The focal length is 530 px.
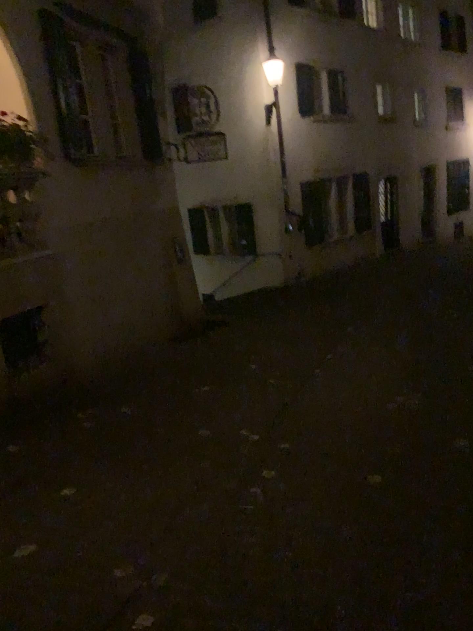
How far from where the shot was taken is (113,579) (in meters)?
2.54

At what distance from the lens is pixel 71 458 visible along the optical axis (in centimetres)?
396

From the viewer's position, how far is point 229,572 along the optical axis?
8.23 feet

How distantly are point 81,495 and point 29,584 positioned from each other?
0.88 meters

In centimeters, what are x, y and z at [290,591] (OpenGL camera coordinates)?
(24, -125, -233)

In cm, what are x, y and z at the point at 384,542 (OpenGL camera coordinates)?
(74, -117, -262)

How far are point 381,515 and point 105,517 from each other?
159 centimetres

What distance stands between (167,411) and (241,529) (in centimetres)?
217

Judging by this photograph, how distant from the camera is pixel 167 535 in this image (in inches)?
114

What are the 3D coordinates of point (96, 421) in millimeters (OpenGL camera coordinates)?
(-1251, -1014, -4719)

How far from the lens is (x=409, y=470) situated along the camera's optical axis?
3391mm

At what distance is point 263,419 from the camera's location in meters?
4.62

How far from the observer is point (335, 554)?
2.56 metres

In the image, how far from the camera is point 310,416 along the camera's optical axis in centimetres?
459

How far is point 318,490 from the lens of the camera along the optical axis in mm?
3246
